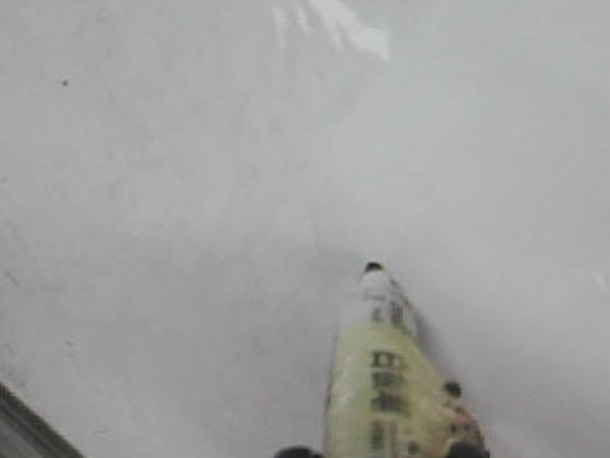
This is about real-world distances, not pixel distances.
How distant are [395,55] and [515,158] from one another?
0.117 ft

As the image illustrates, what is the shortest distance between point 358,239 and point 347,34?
46mm

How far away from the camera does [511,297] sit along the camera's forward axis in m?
0.18

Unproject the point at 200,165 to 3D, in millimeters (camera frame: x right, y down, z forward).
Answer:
(-26, -16, 222)

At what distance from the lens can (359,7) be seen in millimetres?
193

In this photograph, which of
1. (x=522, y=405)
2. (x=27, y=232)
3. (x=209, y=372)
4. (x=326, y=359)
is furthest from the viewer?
(x=27, y=232)

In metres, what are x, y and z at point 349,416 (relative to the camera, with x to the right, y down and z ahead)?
(0.006, 0.025, 0.115)

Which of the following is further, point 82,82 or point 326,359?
point 82,82

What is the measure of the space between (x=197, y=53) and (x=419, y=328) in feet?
0.29

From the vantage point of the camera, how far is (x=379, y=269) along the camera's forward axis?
0.640ft

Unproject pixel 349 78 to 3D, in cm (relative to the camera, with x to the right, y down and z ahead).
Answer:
(1.0, -3.4, 19.6)

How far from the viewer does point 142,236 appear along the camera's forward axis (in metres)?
0.24

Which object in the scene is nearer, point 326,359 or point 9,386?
point 326,359

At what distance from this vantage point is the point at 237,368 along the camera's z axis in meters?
0.22

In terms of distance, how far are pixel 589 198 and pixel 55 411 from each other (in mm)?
173

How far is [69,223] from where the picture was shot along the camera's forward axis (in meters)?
0.25

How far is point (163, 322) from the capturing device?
23.5 centimetres

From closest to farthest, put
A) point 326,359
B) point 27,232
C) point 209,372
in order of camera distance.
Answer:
point 326,359 → point 209,372 → point 27,232

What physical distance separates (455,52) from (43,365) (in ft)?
0.52

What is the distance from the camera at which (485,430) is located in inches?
7.30

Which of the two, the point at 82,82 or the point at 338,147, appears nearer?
the point at 338,147

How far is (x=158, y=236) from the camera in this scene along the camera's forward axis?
0.763 feet

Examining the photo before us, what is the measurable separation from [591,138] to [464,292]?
0.04 m
